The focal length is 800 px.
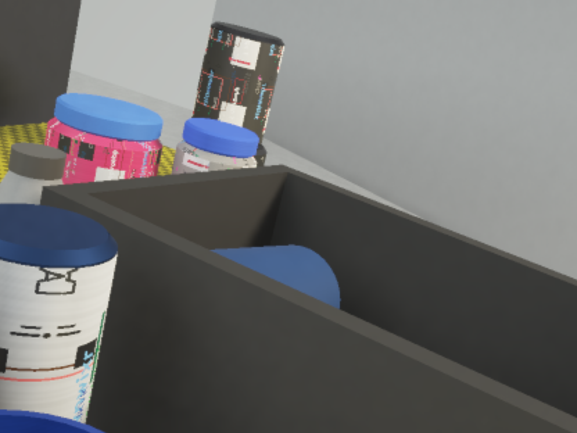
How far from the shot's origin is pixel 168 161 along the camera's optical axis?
98.0 centimetres

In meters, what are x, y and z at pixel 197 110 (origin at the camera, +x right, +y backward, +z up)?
(-0.088, -0.814, 0.104)

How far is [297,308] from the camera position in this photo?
31.6 cm

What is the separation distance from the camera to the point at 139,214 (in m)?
0.42

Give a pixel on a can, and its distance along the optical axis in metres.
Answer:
(239, 77), 0.787 metres

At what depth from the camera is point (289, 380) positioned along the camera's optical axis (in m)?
0.32

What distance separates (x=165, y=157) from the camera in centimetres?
99.6

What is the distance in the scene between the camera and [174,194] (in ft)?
1.45

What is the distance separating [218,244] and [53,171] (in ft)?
0.34

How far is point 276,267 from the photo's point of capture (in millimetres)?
393

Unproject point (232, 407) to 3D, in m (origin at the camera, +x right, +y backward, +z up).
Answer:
(-0.023, -0.338, -0.080)

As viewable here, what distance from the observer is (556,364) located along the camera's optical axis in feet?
1.47
